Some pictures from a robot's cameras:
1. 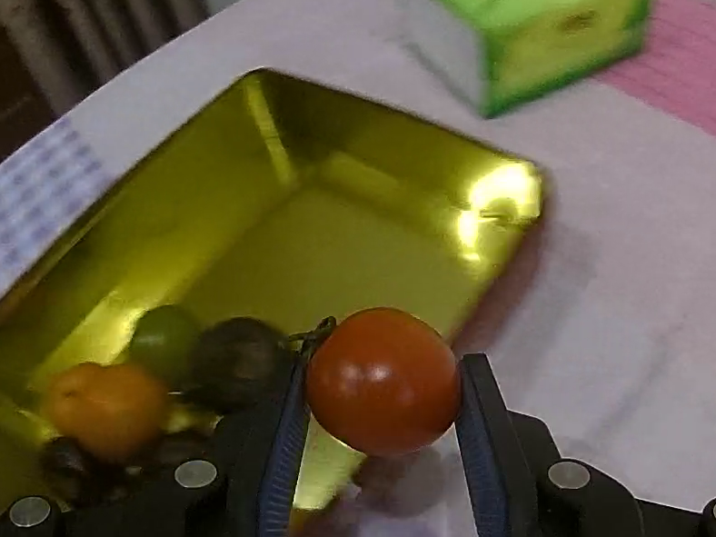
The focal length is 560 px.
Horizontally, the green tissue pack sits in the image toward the right.
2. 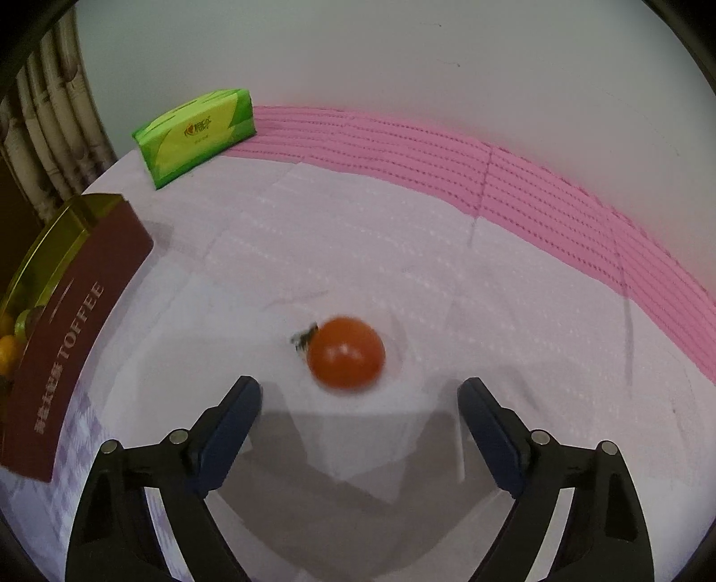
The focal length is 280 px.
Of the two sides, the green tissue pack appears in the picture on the left.
